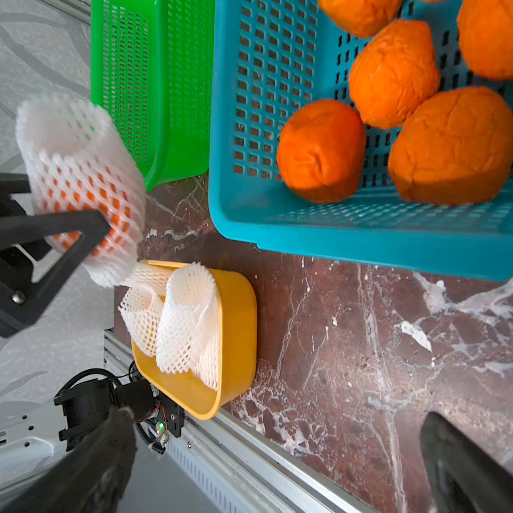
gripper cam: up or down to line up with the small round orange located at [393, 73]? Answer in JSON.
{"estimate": "up"}

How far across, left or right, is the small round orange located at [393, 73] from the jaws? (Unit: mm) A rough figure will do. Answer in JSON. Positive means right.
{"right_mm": 73}

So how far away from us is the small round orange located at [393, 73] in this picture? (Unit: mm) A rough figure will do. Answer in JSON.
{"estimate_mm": 181}

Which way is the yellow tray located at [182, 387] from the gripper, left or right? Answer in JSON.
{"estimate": "left"}

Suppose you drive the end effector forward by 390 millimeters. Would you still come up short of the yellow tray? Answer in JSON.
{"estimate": false}

